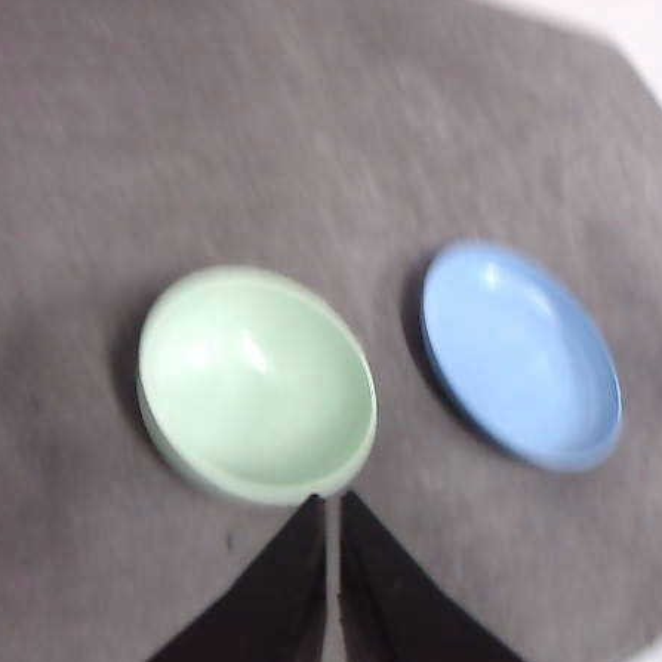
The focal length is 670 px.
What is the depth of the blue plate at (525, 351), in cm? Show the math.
Actual span ≈ 20.6 cm
Edge pixels: (428, 267), (612, 451)
Span in pixels = √((612 - 428)² + (451 - 267)²) = 260 px
Distance from the camera = focal length · actual span / span in pixels = 670 · 20.6 / 260 = 53.1 cm
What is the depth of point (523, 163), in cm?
73.8
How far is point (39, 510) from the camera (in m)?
0.322
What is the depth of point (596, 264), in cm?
71.0
